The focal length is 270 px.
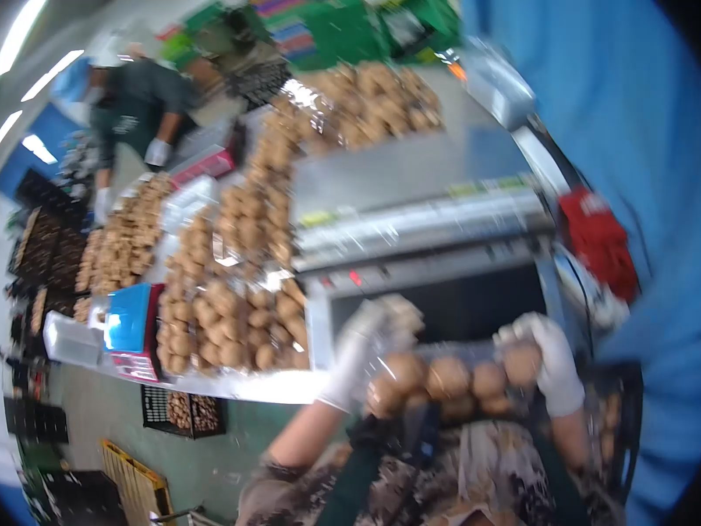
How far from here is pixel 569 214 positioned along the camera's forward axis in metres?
0.473

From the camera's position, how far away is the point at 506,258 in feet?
1.382

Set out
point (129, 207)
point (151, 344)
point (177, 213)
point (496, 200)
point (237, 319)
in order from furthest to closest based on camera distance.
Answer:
point (129, 207), point (177, 213), point (151, 344), point (237, 319), point (496, 200)

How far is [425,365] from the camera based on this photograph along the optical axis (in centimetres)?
28.5

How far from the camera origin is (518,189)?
40.3 cm

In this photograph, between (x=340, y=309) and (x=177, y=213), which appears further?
(x=177, y=213)

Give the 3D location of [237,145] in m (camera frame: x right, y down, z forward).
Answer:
(-0.404, -0.427, 0.841)

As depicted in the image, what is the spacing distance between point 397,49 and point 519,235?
3.932 ft

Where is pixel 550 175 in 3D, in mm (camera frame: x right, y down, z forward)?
(515, -224, 520)

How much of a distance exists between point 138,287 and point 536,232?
1.022 m

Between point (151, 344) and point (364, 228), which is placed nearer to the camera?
point (364, 228)

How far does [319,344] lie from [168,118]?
1.090 meters

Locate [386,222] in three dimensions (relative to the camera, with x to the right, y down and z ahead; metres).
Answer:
(0.061, -0.068, 0.447)

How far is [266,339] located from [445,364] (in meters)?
0.384

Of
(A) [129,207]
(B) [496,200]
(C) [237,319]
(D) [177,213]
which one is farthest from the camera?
(A) [129,207]

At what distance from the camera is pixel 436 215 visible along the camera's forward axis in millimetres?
434

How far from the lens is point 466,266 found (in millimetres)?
439

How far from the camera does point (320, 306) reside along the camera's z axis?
1.574ft

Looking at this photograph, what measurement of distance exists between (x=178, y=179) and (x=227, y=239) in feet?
1.809

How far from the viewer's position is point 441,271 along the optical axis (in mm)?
446

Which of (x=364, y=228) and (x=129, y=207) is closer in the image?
(x=364, y=228)

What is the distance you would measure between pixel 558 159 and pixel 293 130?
0.721 metres

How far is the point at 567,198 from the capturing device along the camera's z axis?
19.24 inches
